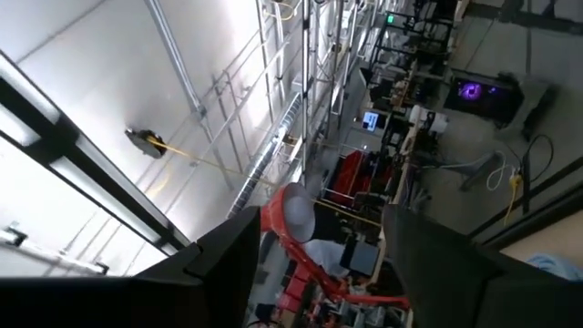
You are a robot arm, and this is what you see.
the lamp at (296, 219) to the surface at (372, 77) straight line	459 centimeters
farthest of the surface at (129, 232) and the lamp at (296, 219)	the surface at (129, 232)
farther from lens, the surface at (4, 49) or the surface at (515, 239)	the surface at (4, 49)
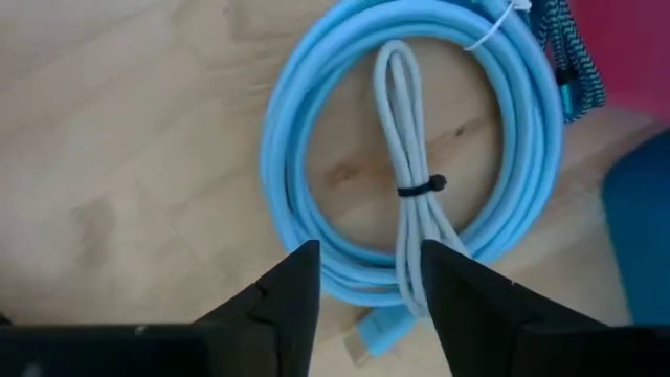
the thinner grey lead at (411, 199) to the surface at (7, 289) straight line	17 centimeters
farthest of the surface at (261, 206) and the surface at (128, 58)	the surface at (261, 206)
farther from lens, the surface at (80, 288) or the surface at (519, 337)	the surface at (80, 288)
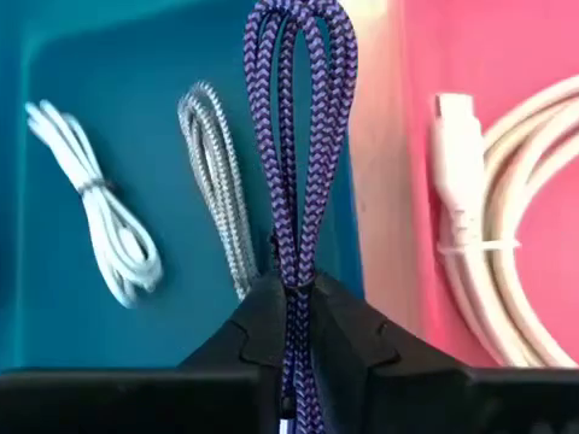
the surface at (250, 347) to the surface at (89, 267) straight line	16 centimeters
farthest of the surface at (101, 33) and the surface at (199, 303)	the surface at (101, 33)
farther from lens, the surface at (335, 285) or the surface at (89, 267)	the surface at (89, 267)
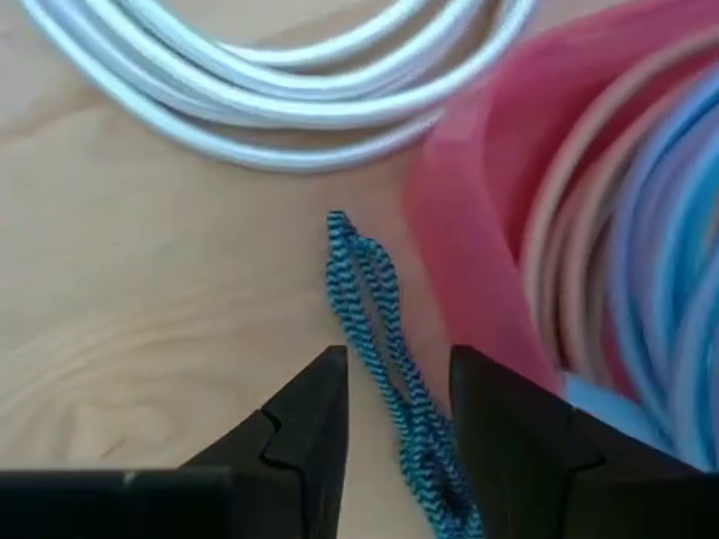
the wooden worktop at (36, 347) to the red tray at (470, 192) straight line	12 centimeters
